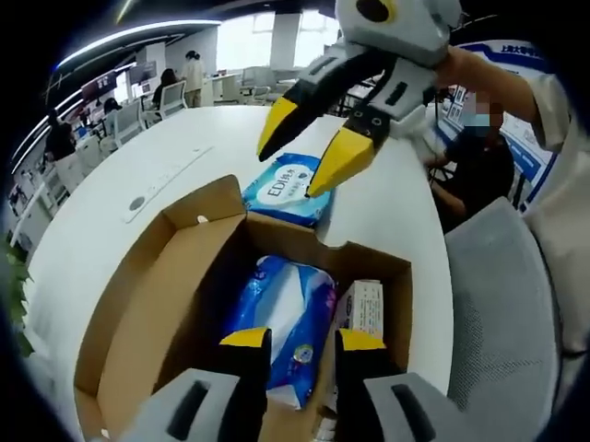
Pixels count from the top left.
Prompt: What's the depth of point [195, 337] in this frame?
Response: Approximately 11.5 cm

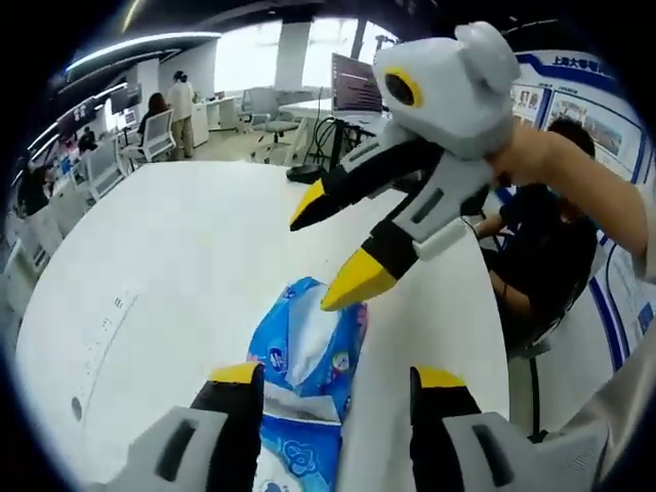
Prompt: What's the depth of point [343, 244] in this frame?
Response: Approximately 34.1 cm

